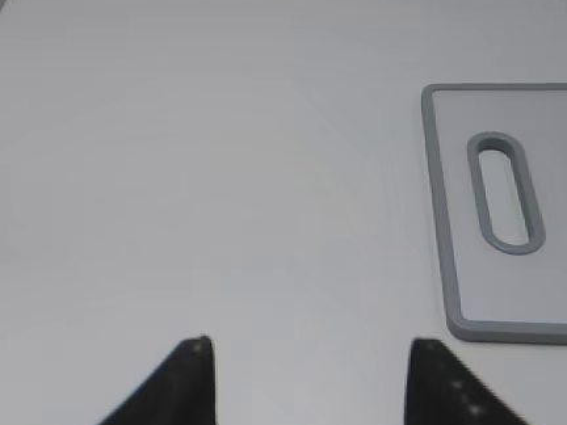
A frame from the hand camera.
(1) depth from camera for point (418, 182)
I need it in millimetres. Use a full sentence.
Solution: The distance from the camera to point (418, 182) is 456mm.
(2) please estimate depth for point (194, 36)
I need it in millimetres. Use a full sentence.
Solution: The camera is separated from point (194, 36) by 588mm.
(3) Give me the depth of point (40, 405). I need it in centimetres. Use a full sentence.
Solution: Point (40, 405) is at a depth of 36.4cm.
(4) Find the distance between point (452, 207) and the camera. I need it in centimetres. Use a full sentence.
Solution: The range from the camera to point (452, 207) is 43.1cm.
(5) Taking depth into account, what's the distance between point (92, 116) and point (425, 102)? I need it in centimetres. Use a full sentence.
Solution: A string stretched from point (92, 116) to point (425, 102) would measure 26.5cm.
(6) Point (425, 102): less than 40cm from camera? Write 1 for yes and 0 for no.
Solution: 0
